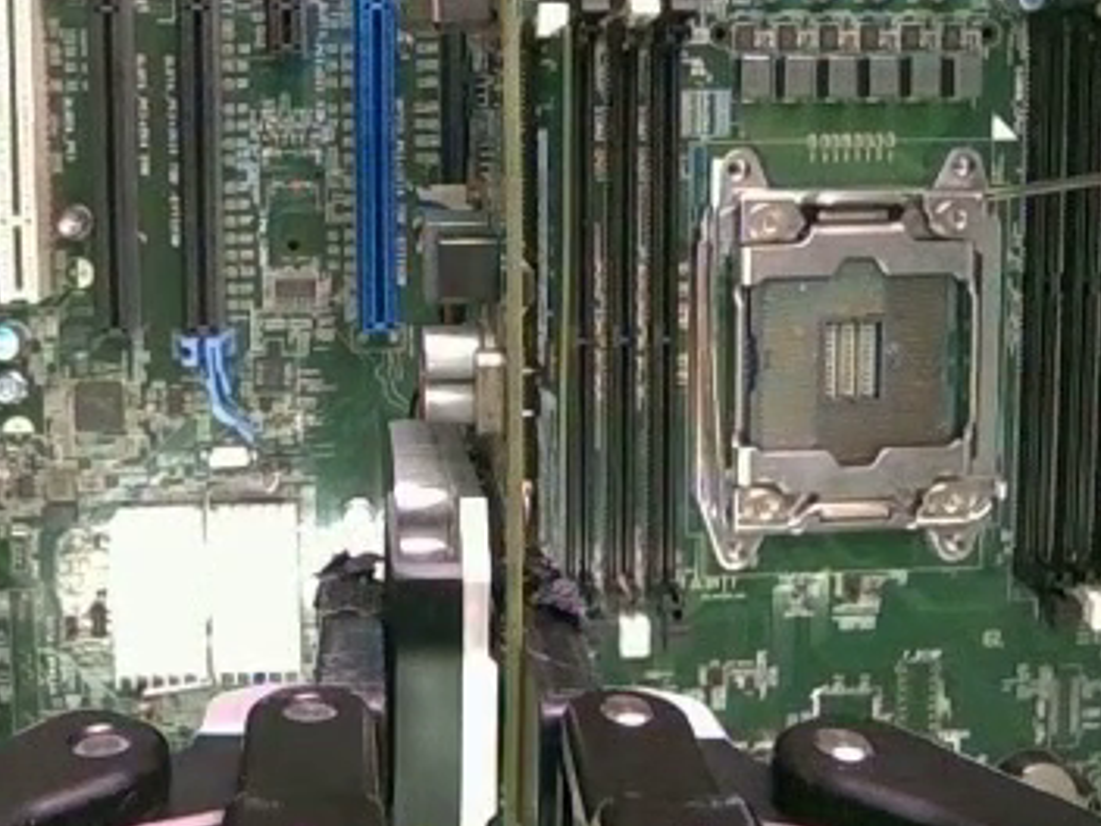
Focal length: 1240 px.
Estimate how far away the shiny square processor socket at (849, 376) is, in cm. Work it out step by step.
Actual span ≈ 8.3 cm
Opposite edges: (849, 192), (849, 530)
Span in the image = 530 − 192 = 338 px
Depth = focal length × actual span ÷ span in the image = 1240 × 8.3 ÷ 338 = 30.4 cm
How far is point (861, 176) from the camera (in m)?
0.298
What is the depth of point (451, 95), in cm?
29.2
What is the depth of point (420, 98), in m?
0.291
